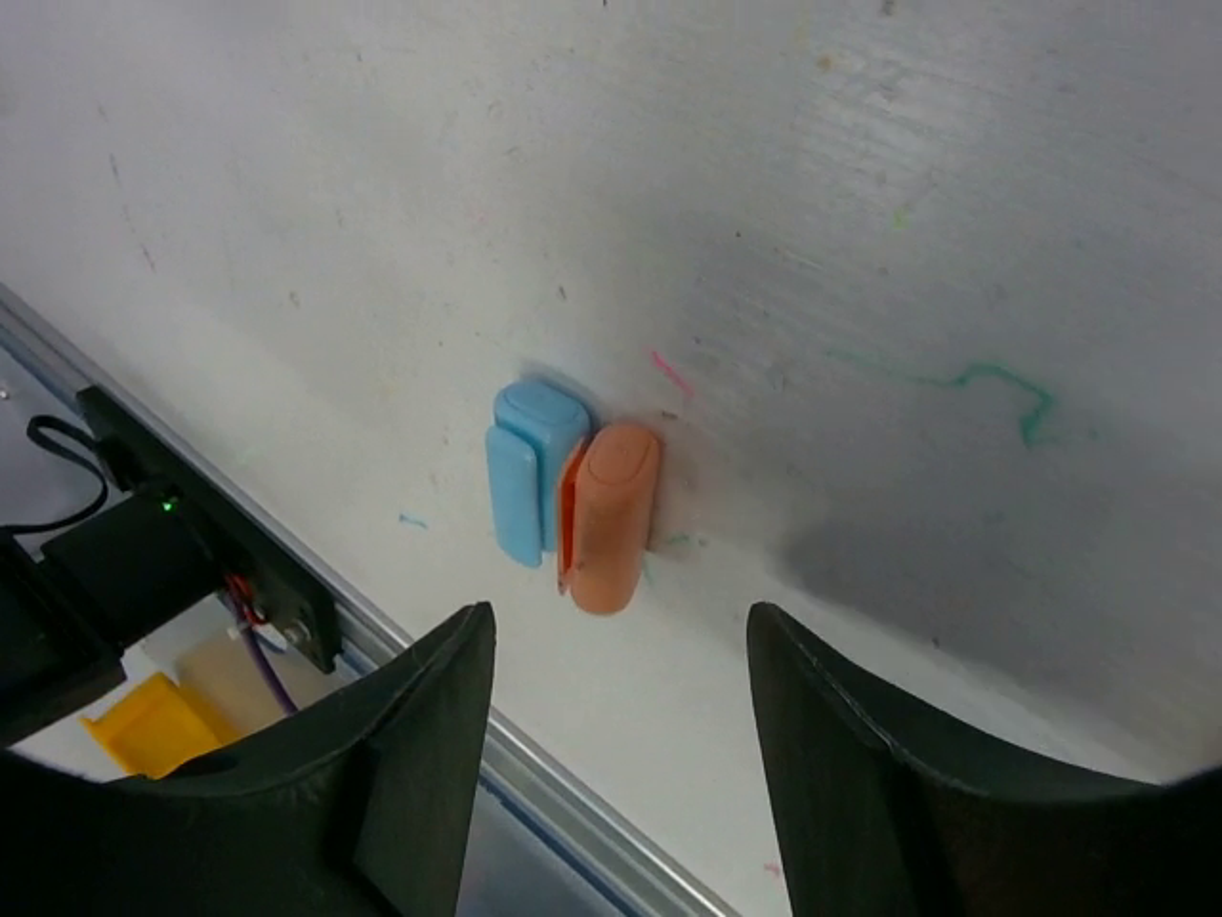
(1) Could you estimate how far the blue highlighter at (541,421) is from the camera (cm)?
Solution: Around 16.2 cm
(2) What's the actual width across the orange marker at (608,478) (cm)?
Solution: Around 1.9 cm
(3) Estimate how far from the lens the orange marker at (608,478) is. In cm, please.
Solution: Around 14.9 cm
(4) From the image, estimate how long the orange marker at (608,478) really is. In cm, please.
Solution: Around 4.3 cm
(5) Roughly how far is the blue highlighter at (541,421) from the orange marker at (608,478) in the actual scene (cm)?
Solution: Around 2.3 cm
